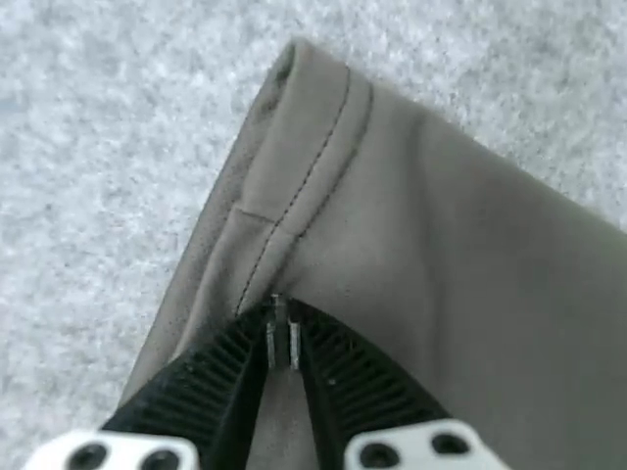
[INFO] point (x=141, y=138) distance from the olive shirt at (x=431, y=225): 8 cm.
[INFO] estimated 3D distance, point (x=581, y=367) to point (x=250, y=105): 12 cm.
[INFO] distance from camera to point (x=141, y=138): 11 cm.
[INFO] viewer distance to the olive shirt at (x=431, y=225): 12 cm.
